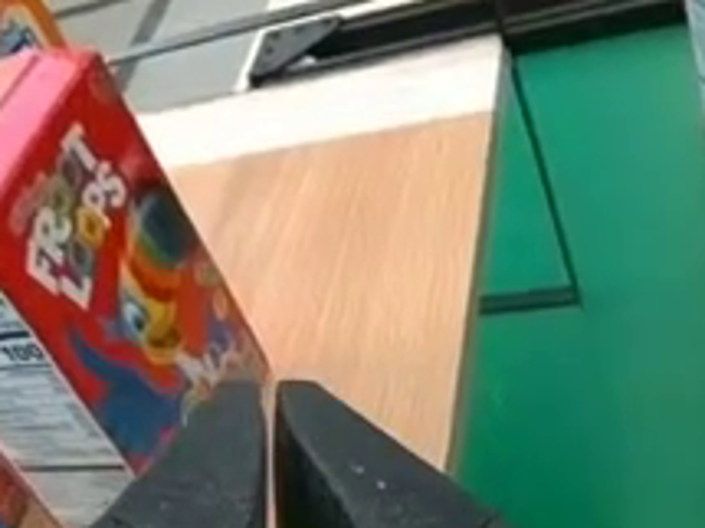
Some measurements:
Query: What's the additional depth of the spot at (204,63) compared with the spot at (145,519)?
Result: Around 262.5 cm deeper.
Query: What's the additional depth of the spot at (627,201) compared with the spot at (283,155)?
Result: Around 14.6 cm deeper.
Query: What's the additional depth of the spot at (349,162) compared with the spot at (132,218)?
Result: Around 13.4 cm deeper.
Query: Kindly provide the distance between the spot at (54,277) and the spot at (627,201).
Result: Around 39.1 cm, point to point.
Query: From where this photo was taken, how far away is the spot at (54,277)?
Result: 23.5 cm.
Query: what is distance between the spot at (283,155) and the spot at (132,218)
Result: About 15.6 cm apart.
